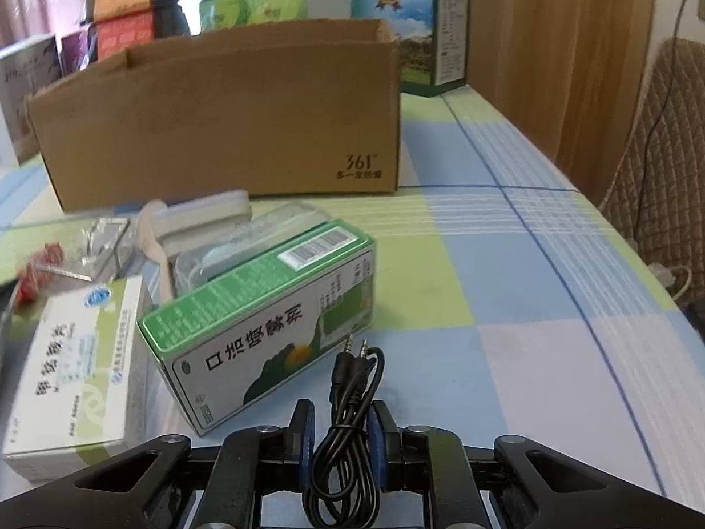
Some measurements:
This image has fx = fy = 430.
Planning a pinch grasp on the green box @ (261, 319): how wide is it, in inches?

approximately 2.3 in

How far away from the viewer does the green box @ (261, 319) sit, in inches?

approximately 6.9 in

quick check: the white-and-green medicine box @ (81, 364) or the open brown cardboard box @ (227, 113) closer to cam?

the white-and-green medicine box

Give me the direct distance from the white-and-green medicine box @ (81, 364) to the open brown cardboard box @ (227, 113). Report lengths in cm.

approximately 21.7 cm

